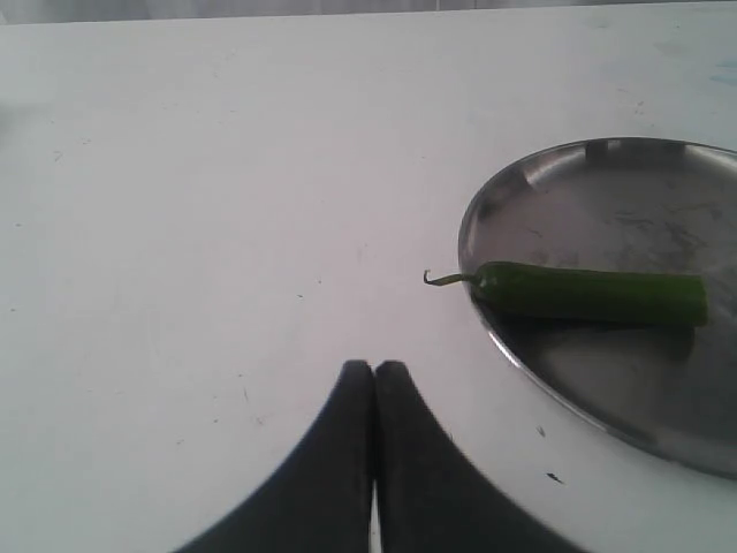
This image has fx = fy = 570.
Which of point (143,154) and the vegetable at (587,294) is at the front, depth-wise?
The vegetable at (587,294).
Work out how far the vegetable at (587,294) is from the plate at (599,186). (in millimetres)
~137 mm.
Let me know the depth of the plate at (599,186). (in millimetres)
~389 mm.
Let me know the depth of point (703,445). (in millimetres)
~238 mm.
Tell me the distance between point (306,143) and point (620,217). (in millimetres)
~233 mm.
What distance is point (620,217) from the camera at in millimetres?
~362 mm.
